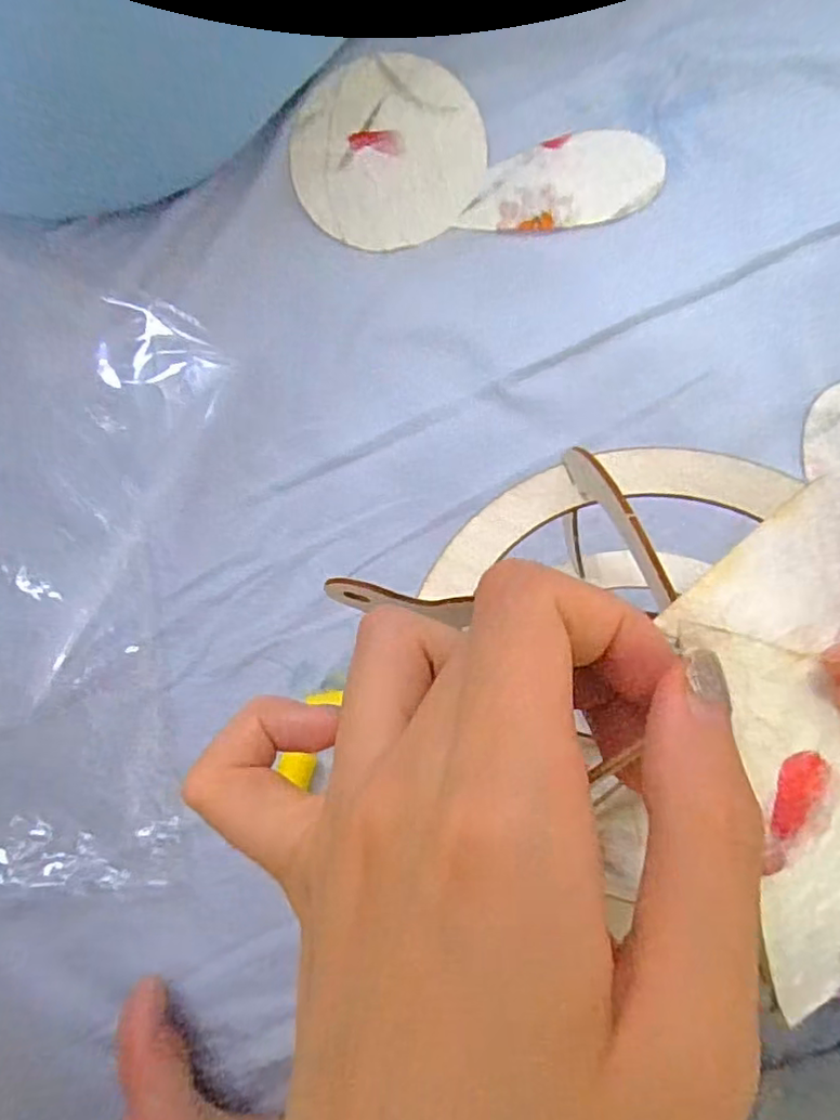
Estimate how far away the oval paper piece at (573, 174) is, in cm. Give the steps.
Edge pixels: (458, 218), (664, 183)
Actual span ≈ 11.5 cm
Span in the image = sqrt((664 - 458)^2 + (218 - 183)^2) = 209 px
Focal length ≈ 670 px
Distance from the camera = focal length * actual span / span in the image = 670 * 11.5 / 209 = 36.9 cm
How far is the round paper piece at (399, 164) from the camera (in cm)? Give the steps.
Edge pixels: (288, 152), (487, 152)
Actual span ≈ 11.2 cm
Span in the image = 487 - 288 = 199 px
Distance from the camera = focal length * actual span / span in the image = 670 * 11.2 / 199 = 37.7 cm
